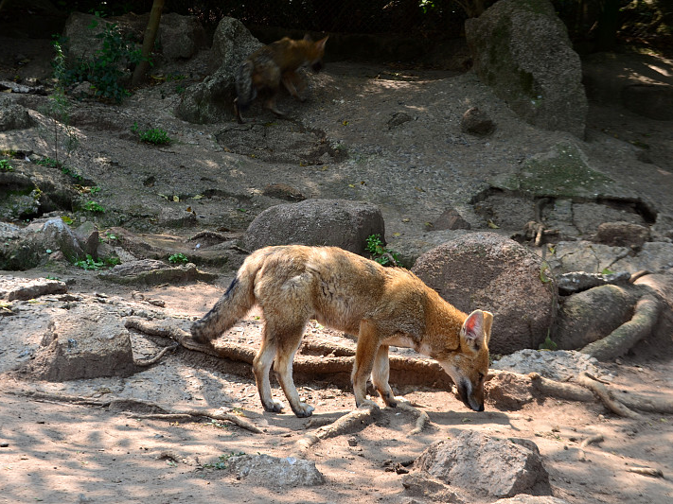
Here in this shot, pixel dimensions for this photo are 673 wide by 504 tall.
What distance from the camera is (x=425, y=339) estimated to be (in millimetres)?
12883

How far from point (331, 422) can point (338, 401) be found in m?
2.13

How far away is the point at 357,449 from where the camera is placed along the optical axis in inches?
409

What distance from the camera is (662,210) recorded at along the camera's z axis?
25.1m

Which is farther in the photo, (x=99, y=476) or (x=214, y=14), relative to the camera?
(x=214, y=14)

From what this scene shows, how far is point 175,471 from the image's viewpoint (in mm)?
8530

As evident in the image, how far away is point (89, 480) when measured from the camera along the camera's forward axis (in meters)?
7.93

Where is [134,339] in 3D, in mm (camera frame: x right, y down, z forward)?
(-1906, 832, 13404)

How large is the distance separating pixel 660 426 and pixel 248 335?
449 centimetres

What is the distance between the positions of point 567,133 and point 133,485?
22.4m

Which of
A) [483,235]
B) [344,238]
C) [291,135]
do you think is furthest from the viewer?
[291,135]

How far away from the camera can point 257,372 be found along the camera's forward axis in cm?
1217

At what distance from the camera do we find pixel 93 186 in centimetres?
2382

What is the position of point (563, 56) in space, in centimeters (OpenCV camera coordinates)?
(481, -415, 3013)

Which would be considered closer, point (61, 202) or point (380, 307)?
point (380, 307)

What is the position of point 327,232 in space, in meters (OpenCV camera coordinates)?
(-0.12, -0.28, 19.73)

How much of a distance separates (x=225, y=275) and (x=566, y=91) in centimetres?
1337

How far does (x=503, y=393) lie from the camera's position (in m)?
13.4

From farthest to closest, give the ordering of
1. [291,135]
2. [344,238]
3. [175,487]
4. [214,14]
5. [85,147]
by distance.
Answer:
[214,14]
[291,135]
[85,147]
[344,238]
[175,487]

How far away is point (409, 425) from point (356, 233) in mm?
8280

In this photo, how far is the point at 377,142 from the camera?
97.5 feet

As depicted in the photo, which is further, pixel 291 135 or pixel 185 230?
pixel 291 135

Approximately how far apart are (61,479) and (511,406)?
637cm
